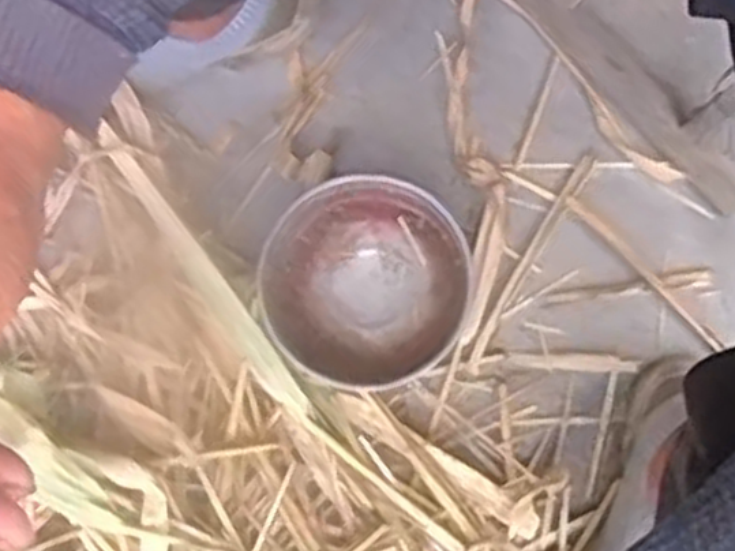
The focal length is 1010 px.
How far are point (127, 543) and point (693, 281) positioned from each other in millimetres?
486

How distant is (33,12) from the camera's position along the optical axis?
304 millimetres

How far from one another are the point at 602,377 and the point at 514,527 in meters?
0.147

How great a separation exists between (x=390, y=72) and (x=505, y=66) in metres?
0.097

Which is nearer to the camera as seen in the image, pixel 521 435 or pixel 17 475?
pixel 17 475

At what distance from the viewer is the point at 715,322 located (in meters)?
0.827

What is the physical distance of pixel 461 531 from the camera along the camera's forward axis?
788 mm

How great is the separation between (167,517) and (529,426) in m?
0.293

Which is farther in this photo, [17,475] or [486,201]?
[486,201]

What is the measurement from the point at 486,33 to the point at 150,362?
1.285 ft

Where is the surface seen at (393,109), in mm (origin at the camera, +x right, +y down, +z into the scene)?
(22, -142, 861)

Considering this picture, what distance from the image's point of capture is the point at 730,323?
2.708 feet

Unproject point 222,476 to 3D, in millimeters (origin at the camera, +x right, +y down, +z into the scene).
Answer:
(-113, 155, 795)

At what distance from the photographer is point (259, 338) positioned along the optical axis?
0.814m

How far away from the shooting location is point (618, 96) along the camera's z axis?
0.844 meters

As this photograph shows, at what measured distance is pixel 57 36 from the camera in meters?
0.309

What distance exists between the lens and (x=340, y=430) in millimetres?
803

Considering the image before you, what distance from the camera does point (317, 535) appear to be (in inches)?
31.40

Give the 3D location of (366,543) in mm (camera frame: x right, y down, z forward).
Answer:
(-2, 203, 786)

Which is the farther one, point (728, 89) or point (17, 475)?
point (728, 89)

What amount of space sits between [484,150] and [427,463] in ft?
0.855
